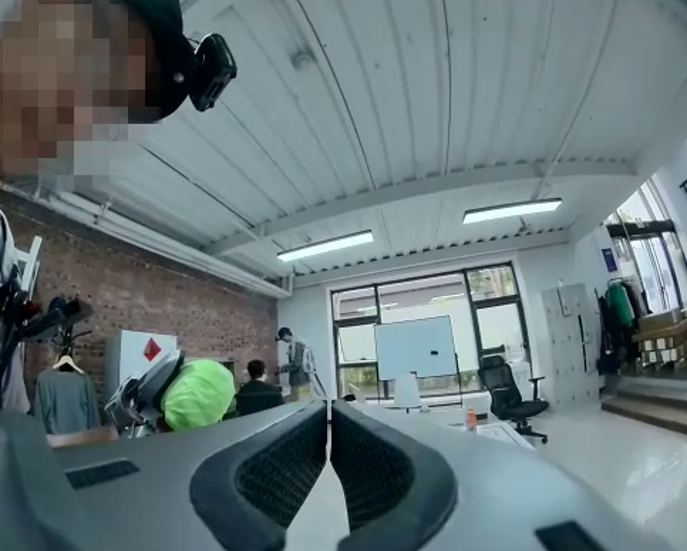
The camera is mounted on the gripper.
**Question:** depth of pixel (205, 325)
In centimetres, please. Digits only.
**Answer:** 250.7

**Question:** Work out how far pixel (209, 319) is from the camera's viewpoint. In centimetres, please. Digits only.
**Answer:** 259.9

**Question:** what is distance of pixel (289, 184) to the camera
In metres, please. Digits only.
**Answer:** 1.948

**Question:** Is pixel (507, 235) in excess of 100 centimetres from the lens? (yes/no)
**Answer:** yes

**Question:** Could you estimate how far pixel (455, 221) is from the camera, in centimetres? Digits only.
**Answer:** 277.2

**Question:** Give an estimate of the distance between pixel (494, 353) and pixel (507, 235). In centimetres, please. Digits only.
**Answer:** 198.1

